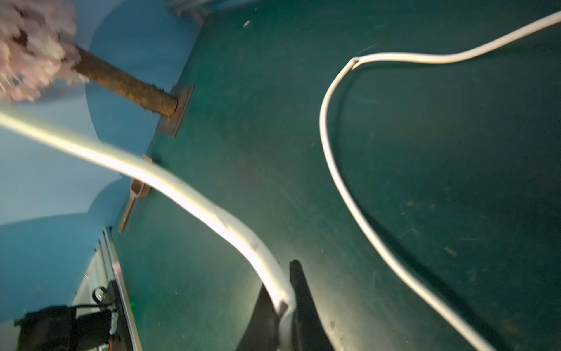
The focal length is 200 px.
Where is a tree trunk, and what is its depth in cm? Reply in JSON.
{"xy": [155, 100], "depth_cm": 53.3}
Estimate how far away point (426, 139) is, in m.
0.199
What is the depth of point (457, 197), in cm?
17.3
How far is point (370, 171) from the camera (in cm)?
22.2
